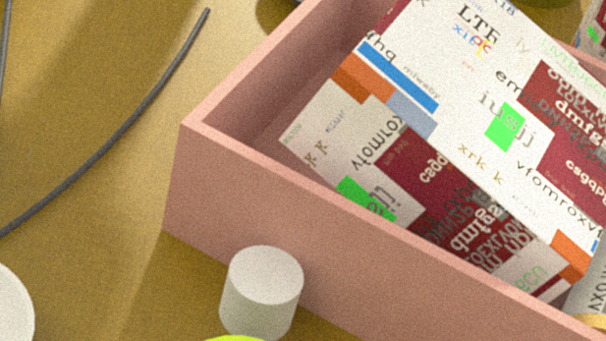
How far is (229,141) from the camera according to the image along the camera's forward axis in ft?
1.75

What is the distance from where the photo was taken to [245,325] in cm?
54.1

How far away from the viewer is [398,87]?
525mm

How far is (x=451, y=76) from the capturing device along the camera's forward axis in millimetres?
550

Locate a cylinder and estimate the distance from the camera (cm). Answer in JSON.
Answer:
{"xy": [260, 293], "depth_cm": 53.1}

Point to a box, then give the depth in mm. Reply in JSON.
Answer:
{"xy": [474, 133], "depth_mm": 535}

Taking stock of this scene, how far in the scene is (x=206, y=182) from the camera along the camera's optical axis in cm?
55.1

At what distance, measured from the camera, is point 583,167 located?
562 mm

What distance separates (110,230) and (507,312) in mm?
205

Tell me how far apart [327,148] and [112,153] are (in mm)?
135

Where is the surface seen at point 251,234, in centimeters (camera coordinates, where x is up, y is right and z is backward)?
(-3.1, -2.5, -55.7)

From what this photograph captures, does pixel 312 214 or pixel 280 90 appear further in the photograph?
pixel 280 90

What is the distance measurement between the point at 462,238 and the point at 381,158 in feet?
0.18

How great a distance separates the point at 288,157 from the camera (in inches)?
25.17

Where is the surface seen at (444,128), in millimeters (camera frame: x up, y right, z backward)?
(20, 65, -526)

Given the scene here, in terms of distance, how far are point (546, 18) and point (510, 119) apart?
26.6 centimetres

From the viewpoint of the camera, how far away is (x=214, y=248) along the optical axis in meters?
0.58
